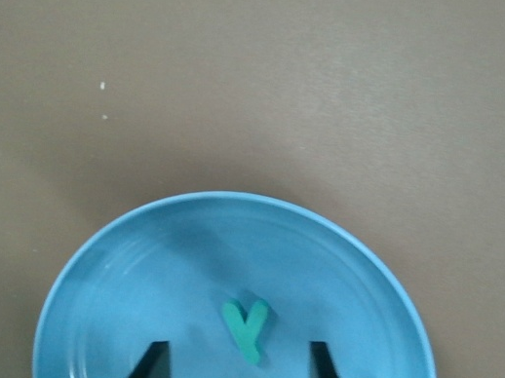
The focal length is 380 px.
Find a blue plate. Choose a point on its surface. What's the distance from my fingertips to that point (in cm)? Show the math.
Where the fingertips would meet: at (238, 359), depth: about 16.4 cm
Blue plate: at (154, 278), depth: about 19.8 cm
Ahead = object depth - fingertip depth = 19.8 - 16.4 = 3.4 cm
Right of the fingertips: about -4.6 cm
Down from the fingertips: about -3.0 cm
Straight-line distance = sqrt(ahead^2 + right^2 + down^2) = sqrt(3.4^2 + (-4.6)^2 + (-3.0)^2) = 6.5 cm
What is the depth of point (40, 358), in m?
0.19
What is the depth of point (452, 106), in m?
0.18
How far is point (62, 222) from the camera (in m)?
0.21
